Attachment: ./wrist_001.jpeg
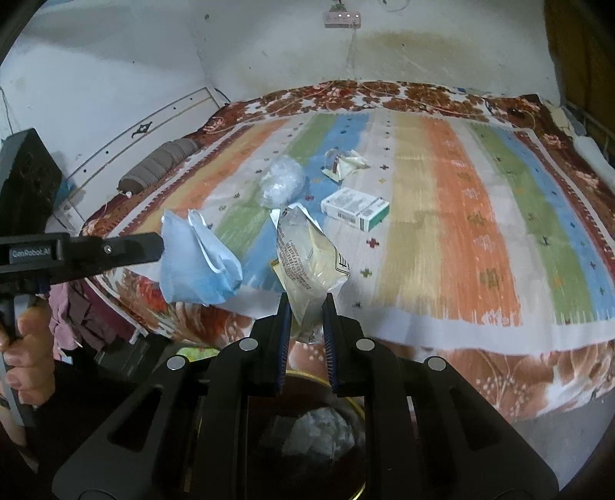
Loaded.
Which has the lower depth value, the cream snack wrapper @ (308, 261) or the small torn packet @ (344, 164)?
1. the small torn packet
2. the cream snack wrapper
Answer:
2.
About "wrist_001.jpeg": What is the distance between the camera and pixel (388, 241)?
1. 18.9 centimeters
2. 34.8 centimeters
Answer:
2.
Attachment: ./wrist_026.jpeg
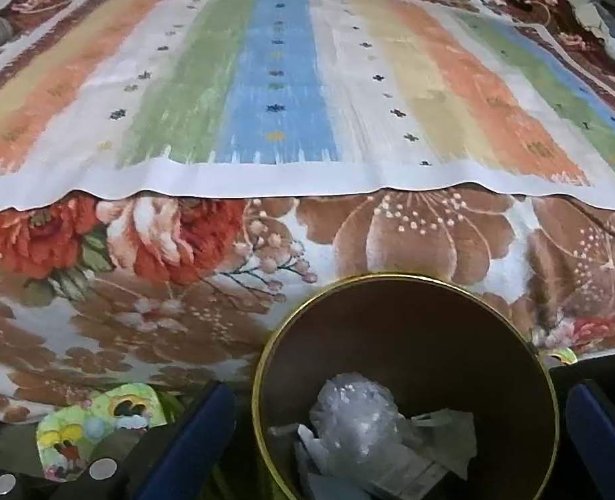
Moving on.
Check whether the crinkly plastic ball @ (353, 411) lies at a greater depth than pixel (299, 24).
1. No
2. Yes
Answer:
1.
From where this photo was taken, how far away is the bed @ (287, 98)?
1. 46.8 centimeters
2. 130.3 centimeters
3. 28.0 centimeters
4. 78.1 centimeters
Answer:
1.
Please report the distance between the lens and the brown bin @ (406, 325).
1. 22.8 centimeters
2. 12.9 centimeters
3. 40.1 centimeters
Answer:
3.
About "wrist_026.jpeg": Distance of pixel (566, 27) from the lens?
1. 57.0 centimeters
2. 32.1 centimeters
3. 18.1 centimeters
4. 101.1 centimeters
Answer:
4.
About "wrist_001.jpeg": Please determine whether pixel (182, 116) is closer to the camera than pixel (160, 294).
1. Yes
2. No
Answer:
2.
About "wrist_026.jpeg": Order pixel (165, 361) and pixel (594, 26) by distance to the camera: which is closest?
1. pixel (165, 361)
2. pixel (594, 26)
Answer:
1.
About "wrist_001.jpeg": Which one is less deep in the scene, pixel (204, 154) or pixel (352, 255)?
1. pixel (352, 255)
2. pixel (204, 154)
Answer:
1.
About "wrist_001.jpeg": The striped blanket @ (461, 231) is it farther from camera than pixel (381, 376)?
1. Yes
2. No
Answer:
1.
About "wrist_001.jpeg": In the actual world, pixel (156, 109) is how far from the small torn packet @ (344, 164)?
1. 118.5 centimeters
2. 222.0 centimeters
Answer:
1.
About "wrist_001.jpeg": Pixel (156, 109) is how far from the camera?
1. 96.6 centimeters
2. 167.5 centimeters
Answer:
1.
